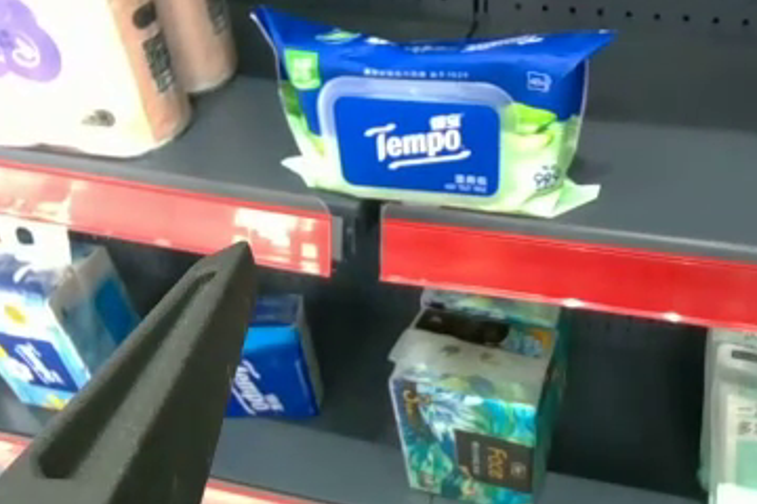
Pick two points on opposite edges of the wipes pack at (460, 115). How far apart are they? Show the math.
Physical size ≈ 17.2 cm
Edges: (282, 102), (578, 124)
Apparent size = √((578 - 282)² + (124 - 102)²) = 297 px
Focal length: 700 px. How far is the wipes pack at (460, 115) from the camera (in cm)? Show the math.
Distance = focal length × physical size / apparent size = 700 × 17.2 / 297 = 40.5 cm
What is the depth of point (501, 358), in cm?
60.5
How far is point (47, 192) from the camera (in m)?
0.480
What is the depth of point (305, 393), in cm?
78.0
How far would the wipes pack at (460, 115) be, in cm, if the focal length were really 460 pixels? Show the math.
Distance = focal length × physical size / apparent size = 460 × 17.2 / 297 = 26.6 cm
